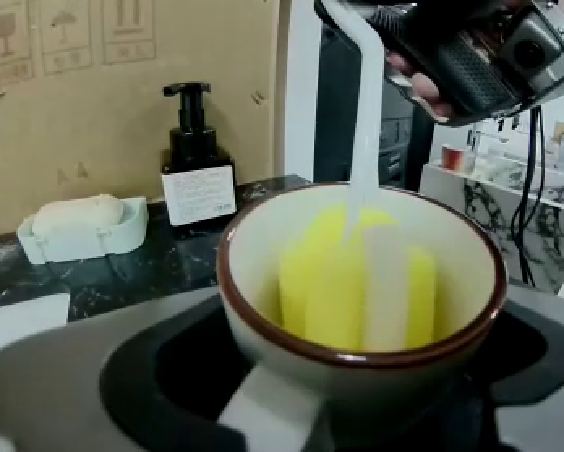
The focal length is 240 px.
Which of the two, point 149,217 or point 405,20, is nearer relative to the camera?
point 405,20

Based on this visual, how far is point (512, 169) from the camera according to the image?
2.055 ft

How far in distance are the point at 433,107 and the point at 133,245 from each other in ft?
0.865

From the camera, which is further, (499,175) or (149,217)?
(499,175)

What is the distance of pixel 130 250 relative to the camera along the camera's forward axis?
22.0 cm

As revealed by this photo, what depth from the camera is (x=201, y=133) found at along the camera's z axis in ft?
0.735

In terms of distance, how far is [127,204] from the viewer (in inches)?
10.14

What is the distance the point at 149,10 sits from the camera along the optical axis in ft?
0.559

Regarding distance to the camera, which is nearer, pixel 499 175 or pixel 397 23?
pixel 397 23

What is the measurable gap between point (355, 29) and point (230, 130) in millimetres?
238

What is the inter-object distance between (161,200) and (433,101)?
30.2cm

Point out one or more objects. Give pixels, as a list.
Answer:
- cup [363,324]

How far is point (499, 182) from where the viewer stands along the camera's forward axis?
0.671m

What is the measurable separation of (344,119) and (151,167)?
642 mm

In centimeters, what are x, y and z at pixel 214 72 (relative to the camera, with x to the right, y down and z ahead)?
(-8.1, -16.0, 23.6)

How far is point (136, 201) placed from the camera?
262 millimetres

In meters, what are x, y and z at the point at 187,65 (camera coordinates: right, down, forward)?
(-0.106, -0.157, 0.220)

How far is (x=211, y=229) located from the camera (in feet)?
0.826
